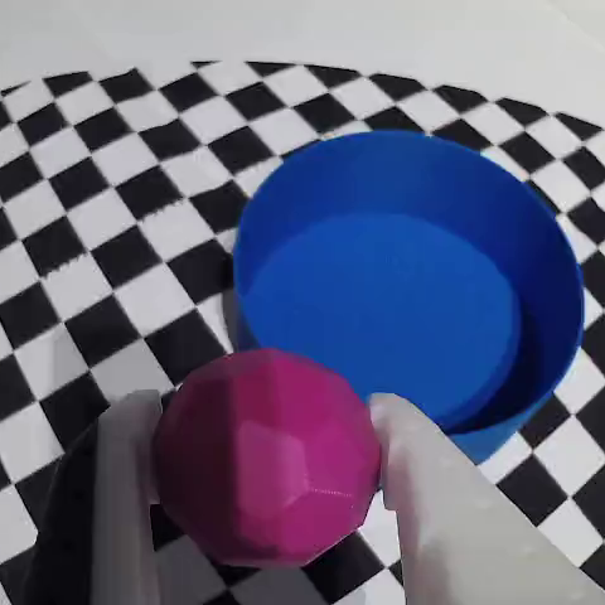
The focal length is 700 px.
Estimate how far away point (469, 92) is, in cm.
28.9
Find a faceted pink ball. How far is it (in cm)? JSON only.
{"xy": [266, 448], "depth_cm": 9.5}
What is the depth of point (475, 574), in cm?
7.2
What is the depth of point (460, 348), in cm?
22.0
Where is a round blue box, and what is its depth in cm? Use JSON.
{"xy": [397, 261], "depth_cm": 23.7}
